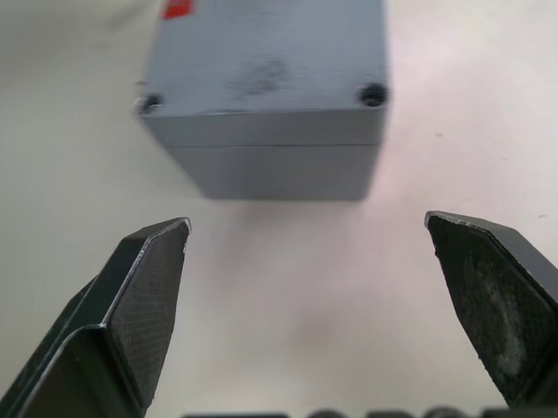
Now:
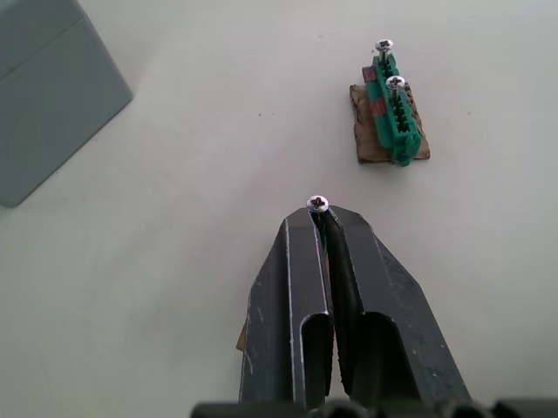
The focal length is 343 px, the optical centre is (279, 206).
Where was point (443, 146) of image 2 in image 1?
out of view
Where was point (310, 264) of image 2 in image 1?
on the gripper
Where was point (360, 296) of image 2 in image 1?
on the gripper
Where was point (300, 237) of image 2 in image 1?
on the gripper
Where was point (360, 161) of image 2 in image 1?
out of view
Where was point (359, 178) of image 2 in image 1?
out of view
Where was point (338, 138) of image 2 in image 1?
out of view
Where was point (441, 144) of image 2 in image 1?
out of view
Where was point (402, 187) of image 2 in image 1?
out of view
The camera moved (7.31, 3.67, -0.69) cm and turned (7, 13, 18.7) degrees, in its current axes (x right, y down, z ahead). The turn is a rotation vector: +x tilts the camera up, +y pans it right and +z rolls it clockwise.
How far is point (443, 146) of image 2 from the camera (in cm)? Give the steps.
Same point in image 1: out of view, so can't triangulate
Depth by eye: about 13.7 cm
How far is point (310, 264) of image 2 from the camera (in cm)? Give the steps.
Same point in image 1: it moves with the camera, so can't triangulate
Depth by eye: about 6.9 cm
